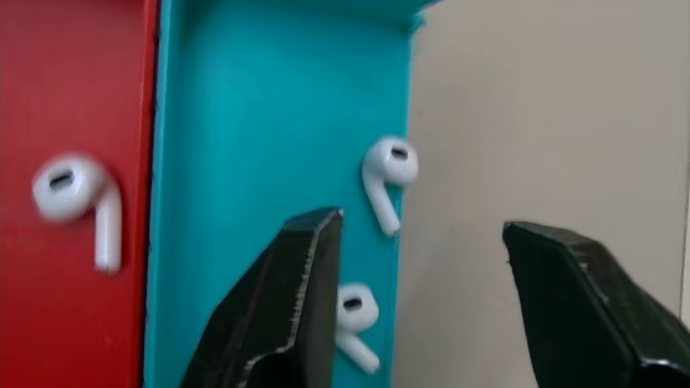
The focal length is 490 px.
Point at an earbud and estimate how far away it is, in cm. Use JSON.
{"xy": [391, 161], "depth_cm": 15.2}
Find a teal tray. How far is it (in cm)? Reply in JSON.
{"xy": [286, 51], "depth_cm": 15.1}
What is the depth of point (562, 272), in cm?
7.7
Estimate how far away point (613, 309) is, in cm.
6.7
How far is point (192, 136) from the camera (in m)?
0.140
